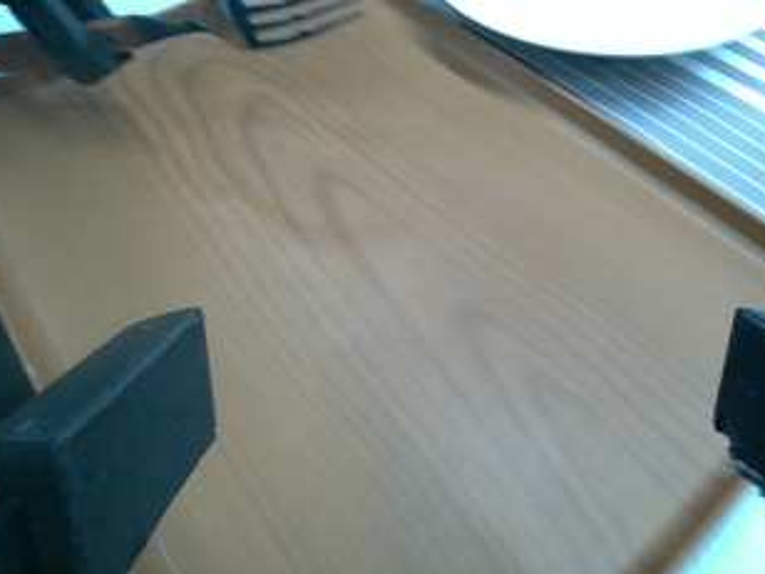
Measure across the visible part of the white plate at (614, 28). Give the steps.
Real size: about 14.3 cm
Edge pixels: (490, 28), (758, 28)
Size in the image = 758 - 490 = 268 px
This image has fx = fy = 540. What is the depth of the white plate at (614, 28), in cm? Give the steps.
Depth = focal length * real size / size in the image = 540 * 14.3 / 268 = 28.8 cm
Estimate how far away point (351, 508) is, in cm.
17.7
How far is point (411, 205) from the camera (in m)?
0.246
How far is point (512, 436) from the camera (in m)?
0.188
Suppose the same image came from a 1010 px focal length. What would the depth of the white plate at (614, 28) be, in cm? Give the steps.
Depth = focal length * real size / size in the image = 1010 * 14.3 / 268 = 53.9 cm
